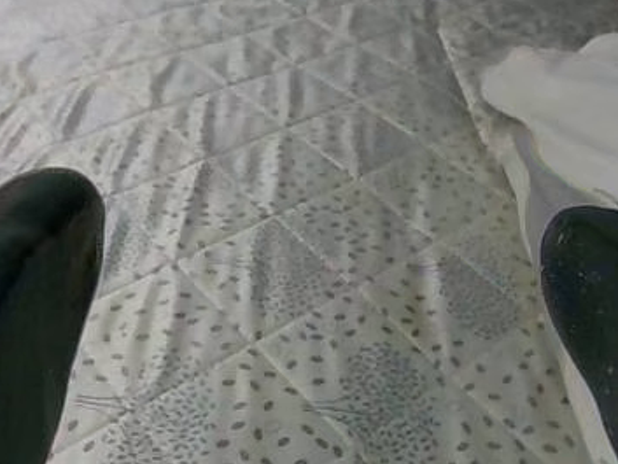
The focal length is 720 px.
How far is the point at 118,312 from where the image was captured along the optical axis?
0.515 meters

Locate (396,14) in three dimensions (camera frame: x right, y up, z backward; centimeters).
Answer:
(11.2, 27.9, -89.9)

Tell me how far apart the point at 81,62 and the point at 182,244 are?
1.022ft

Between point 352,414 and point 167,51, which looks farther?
point 167,51

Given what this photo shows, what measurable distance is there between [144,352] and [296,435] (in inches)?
4.67

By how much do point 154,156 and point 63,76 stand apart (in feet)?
0.577

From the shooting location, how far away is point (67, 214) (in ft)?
0.287

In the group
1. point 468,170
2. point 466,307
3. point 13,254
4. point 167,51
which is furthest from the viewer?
point 167,51

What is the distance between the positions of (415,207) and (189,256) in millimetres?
204

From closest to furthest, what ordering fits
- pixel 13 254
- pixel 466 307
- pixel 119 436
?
pixel 13 254 < pixel 119 436 < pixel 466 307

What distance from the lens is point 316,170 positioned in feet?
2.145

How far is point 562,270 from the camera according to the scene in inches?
3.90

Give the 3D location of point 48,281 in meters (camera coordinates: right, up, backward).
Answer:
(-0.030, -0.006, -0.081)

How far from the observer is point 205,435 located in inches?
17.80

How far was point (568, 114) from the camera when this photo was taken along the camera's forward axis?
55.4 centimetres

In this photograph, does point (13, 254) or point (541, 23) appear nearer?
point (13, 254)

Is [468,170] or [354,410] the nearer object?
[354,410]

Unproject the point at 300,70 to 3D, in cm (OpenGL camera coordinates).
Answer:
(-1.0, 17.9, -78.0)

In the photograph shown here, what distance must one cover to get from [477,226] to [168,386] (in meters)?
0.296

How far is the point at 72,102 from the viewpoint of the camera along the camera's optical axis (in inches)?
27.67

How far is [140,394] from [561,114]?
37.5 centimetres

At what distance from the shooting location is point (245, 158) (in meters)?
0.658

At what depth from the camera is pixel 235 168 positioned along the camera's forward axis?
0.646m
